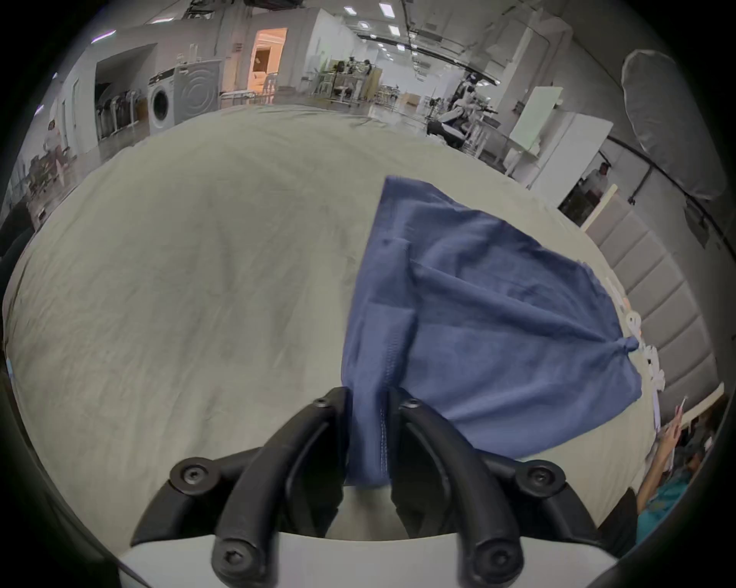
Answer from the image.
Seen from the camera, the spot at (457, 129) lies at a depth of 116.0 in.
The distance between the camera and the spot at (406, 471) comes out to 2.8 in.
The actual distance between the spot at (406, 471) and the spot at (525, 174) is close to 170.1 in.
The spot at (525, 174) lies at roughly 107.2 in from the camera.
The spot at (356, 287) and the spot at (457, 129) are 171.4 in apart.
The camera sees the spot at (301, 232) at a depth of 7.1 in.
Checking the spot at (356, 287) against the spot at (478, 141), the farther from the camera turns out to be the spot at (478, 141).
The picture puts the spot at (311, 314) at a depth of 5.4 in.
